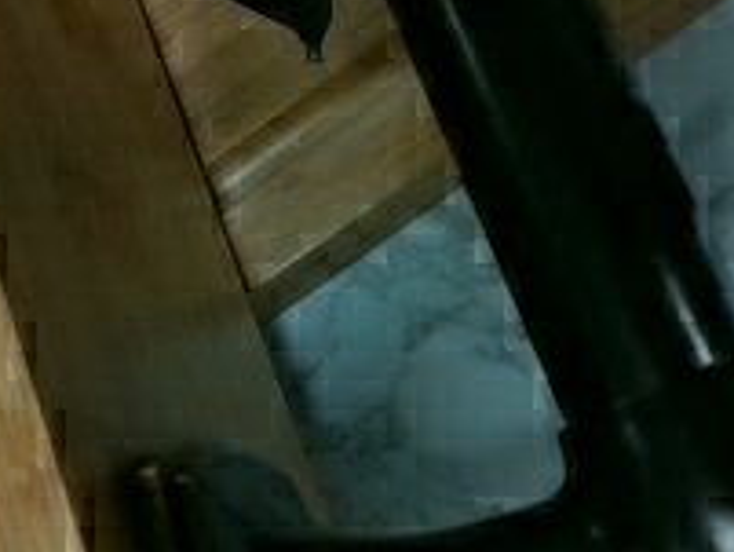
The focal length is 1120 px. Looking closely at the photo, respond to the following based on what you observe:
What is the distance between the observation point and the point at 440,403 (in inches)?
7.95

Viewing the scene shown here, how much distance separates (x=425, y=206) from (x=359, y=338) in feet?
0.089

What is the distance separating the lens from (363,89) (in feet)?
0.658

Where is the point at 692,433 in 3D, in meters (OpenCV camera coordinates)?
(0.031, 0.015, 0.107)

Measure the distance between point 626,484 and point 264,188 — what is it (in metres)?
0.108

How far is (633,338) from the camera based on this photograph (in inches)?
4.36

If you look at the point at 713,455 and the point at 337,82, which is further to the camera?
the point at 337,82

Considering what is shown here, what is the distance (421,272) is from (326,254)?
0.018 metres

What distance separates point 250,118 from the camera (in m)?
0.202

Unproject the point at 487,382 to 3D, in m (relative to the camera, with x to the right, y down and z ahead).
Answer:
(0.022, 0.019, 0.201)

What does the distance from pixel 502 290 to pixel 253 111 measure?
0.181ft

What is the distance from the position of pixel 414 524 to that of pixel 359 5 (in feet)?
0.305

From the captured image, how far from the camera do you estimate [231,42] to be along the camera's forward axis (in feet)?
0.671

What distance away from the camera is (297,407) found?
20.7cm

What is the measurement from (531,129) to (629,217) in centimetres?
1.4

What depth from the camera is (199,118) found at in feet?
0.666

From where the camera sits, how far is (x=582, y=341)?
11.3 cm

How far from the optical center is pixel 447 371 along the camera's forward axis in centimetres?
20.3

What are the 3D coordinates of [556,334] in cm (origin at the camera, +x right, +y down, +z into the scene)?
(1.9, 0.6, 11.5)
